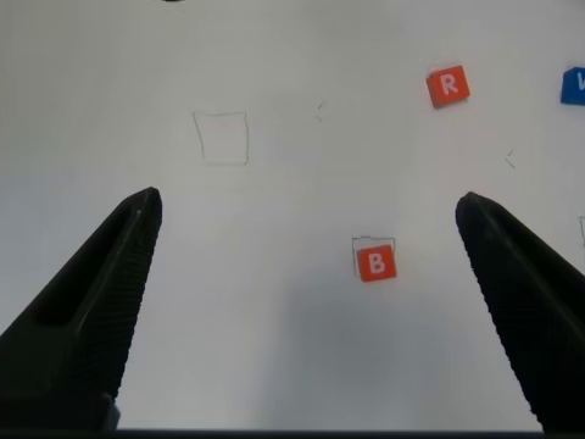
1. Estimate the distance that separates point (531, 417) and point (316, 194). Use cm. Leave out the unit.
28.5
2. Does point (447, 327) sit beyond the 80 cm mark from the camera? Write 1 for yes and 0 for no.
0
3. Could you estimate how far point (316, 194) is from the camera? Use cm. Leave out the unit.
37.2
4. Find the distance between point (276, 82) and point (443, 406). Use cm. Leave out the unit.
34.0
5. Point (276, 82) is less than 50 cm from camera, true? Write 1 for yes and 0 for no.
1
